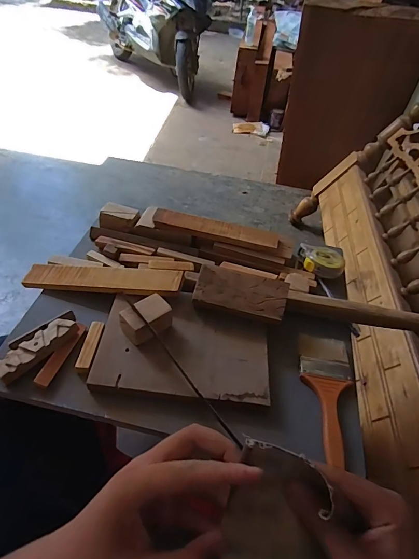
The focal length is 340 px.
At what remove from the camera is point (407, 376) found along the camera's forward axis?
0.697 m

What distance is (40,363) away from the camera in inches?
16.33

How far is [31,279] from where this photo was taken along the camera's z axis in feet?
1.673

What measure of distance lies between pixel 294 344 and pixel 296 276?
0.110 metres

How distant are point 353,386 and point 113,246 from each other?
1.343 ft

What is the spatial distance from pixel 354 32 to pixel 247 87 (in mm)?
1478

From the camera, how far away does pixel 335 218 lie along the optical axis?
3.978ft

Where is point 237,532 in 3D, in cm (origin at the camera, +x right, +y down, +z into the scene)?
(1.9, 17.5, 23.6)

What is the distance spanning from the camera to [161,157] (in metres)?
2.280

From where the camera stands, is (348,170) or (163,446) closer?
(163,446)

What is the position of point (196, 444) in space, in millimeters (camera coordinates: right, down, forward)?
(-9, 123, 255)

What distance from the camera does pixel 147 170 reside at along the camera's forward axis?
173.5cm

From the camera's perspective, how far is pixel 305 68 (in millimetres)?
1401

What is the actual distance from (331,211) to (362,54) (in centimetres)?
59.6

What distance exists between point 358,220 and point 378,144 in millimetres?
365

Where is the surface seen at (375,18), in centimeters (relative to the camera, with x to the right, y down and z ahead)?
(57.0, -89.4, 117.2)

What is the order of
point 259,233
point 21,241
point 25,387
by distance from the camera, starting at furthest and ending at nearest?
1. point 21,241
2. point 259,233
3. point 25,387

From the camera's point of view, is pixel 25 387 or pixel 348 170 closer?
pixel 25 387

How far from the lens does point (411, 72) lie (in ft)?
4.211

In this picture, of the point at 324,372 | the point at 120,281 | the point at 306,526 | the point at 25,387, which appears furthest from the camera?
the point at 120,281

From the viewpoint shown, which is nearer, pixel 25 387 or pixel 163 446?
pixel 163 446

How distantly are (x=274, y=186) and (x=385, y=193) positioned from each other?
627 mm

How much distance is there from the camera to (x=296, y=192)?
1.734 meters
